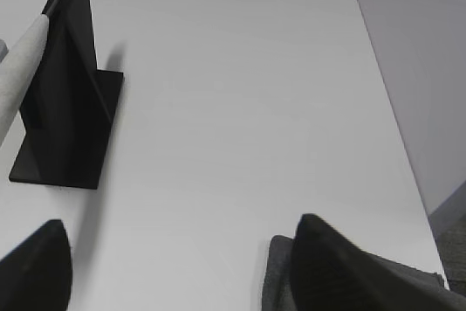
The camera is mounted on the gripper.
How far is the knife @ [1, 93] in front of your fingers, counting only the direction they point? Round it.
6 in

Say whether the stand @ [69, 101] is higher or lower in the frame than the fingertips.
higher

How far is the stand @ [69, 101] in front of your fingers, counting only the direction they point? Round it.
10 in

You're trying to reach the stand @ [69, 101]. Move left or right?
left

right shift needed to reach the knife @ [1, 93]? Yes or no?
no

